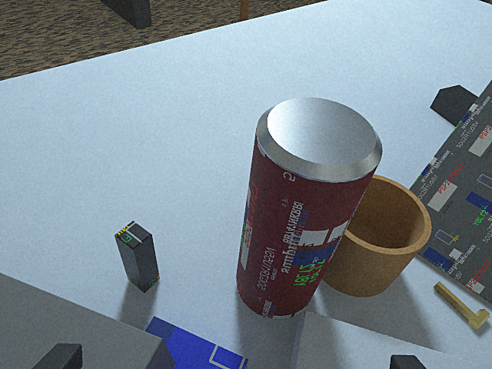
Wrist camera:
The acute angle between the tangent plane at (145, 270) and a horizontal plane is 90°.
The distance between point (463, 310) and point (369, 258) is 88 mm.
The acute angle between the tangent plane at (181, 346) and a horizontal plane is 0°.
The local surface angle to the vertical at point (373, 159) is 45°.
